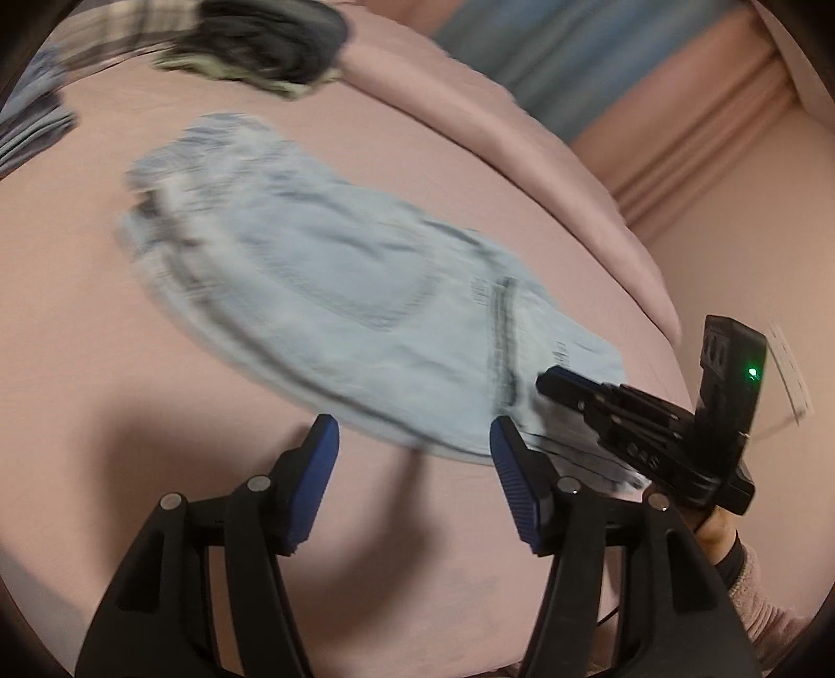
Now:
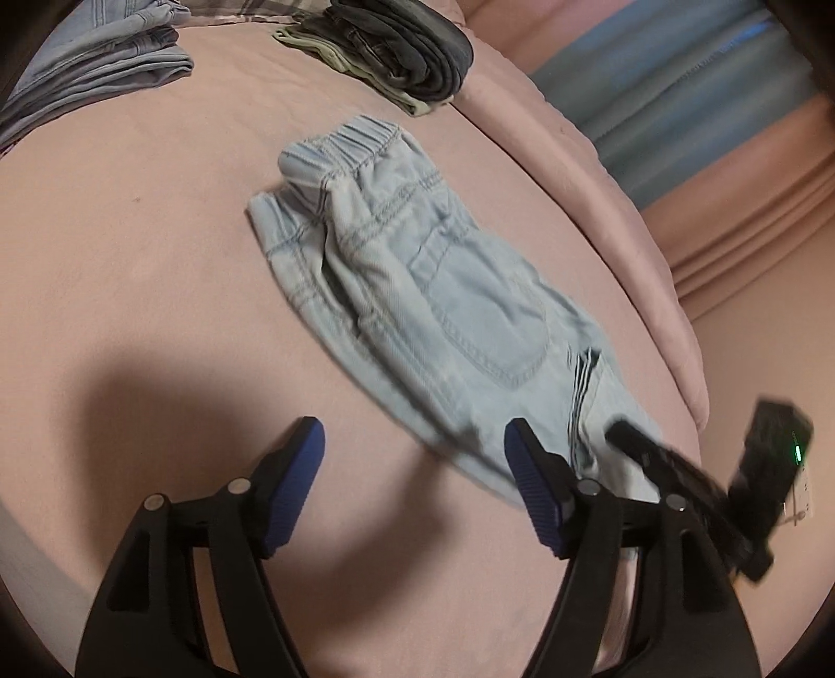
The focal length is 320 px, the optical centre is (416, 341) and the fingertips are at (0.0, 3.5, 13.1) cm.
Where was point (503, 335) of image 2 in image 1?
[365, 275]
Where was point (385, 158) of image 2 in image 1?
[225, 145]
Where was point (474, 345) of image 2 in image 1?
[327, 291]
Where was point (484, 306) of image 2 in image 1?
[339, 252]
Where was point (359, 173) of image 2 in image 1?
[196, 166]
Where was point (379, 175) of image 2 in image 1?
[216, 162]
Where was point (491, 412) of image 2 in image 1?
[354, 354]
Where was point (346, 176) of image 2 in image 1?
[180, 172]
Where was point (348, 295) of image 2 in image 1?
[189, 273]
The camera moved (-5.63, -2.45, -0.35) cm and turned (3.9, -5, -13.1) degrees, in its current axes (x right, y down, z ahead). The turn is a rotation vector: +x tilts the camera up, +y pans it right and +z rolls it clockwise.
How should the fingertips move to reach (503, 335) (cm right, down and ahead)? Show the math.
Same point in image 1: (365, 275)
Lens distortion: small
With the camera's turn undone = (365, 275) rotated by (-3.9, 5, 13.1) degrees = (407, 291)
Parallax in x = 407 − 503 = -96 px
Pixels from centre = 407 − 416 = -9 px
Depth = (focal length × move right − pixels from centre × move ahead) ÷ parallax = (320 × (-5.63) − (-9) × (-0.35)) ÷ (-96) = (-1801.6 − 3.15) ÷ (-96) = -1804.75 ÷ (-96) = 18.8 cm
Right of the camera = (x − centre x) × depth ÷ focal length = (503 − 416) × 18.8 ÷ 320 = 5.1 cm
Down from the camera = (y − centre y) × depth ÷ focal length = (335 − 341) × 18.8 ÷ 320 = -0.4 cm
Offset = (right, down, depth) − fingertips = (5.1, -0.4, 18.8) − (0.0, 3.5, 13.1) = (5.1, -3.9, 5.7) cm
Between the fingers? no
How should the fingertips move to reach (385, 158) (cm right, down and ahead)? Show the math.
Same point in image 1: (225, 145)
Lens distortion: too large to triangulate
Estimated depth ≈ 15.1 cm
Right of the camera ≈ -1.7 cm
Down from the camera ≈ -9.8 cm
Offset = (right, down, depth) − fingertips = (-1.7, -9.8, 15.1) − (0.0, 3.5, 13.1) = (-1.7, -13.3, 2.0) cm
Between the fingers? no
